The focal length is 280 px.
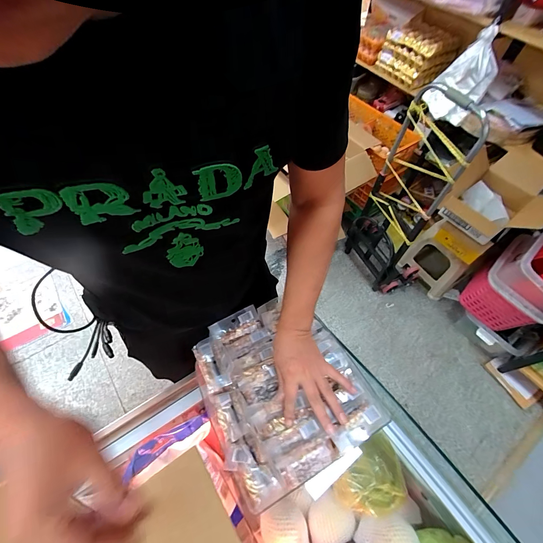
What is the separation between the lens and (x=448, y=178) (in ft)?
3.20

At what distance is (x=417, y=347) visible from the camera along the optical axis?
1.45m

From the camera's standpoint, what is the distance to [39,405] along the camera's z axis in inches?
9.79

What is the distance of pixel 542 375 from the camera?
1316 millimetres

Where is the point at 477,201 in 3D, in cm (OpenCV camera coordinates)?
(91.3, -31.1, 122.3)

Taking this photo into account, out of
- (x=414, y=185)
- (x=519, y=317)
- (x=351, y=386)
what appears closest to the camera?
(x=351, y=386)

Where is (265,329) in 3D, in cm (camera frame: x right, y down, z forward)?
(-1.3, 11.8, 56.1)

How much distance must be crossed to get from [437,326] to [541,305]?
1.551 ft

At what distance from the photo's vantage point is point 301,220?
434 millimetres

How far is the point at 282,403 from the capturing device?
45.9cm

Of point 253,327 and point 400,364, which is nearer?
point 253,327

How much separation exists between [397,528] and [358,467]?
12.8 cm

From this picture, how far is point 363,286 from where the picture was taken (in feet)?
5.30

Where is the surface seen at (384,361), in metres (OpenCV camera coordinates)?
(0.567, 0.453, 1.385)

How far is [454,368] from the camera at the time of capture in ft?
4.70

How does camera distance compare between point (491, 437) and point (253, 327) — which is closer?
point (253, 327)

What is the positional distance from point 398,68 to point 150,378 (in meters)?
2.06

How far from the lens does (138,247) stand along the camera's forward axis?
27.2cm

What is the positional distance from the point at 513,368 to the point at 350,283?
90.4 centimetres

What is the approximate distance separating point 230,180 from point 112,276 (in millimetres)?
173

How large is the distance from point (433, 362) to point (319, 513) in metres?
1.11

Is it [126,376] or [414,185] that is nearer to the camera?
[126,376]

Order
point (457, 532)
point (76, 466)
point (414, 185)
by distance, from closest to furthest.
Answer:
point (76, 466)
point (457, 532)
point (414, 185)
